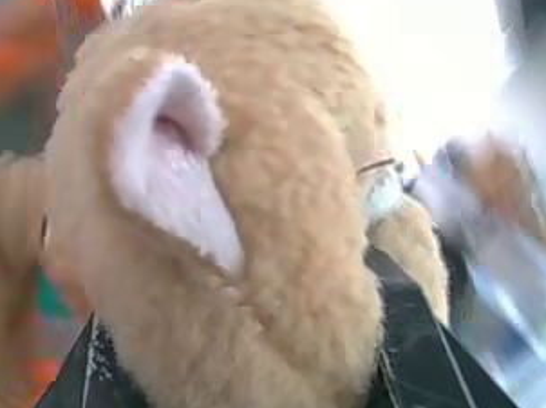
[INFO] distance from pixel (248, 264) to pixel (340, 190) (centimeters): 1.3
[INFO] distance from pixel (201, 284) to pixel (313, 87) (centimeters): 2.7
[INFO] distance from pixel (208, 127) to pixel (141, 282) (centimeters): 1.6
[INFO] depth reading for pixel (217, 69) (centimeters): 7.7
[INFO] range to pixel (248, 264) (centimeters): 6.6
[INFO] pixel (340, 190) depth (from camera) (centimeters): 7.2
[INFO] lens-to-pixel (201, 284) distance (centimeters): 6.6
